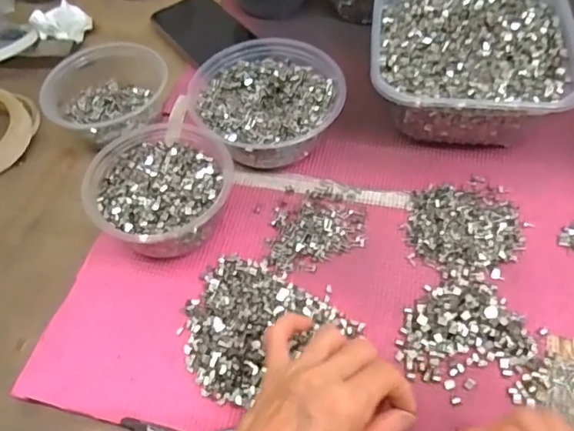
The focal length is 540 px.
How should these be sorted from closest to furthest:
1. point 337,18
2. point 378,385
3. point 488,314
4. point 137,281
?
point 378,385 < point 488,314 < point 137,281 < point 337,18

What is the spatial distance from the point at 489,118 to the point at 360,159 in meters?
0.116

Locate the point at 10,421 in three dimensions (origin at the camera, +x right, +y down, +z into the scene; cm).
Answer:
(-19.8, 14.7, 38.5)

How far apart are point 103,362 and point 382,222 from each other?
247mm

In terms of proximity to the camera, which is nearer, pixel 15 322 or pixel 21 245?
pixel 15 322

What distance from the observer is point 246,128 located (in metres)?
0.448

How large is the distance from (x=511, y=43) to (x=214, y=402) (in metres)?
0.409

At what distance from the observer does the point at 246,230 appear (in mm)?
461

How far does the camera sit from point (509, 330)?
0.390m

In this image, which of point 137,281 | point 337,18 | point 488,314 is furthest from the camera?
point 337,18

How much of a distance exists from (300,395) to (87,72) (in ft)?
1.439

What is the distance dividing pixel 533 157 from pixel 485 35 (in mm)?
123

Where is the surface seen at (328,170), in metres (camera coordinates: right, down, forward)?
(0.038, -0.041, 0.493)

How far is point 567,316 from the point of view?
401 millimetres

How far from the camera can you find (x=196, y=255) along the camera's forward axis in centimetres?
45.0

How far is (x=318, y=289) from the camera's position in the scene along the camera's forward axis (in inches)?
16.68

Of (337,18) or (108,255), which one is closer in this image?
(108,255)

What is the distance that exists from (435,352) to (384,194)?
0.487ft

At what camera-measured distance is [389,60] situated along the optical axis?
475 millimetres

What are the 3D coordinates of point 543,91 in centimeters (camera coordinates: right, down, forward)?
(21.3, -10.3, 44.7)

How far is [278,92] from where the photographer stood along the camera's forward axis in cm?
51.2

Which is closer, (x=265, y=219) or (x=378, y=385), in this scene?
(x=378, y=385)

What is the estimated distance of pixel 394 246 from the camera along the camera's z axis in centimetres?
44.2
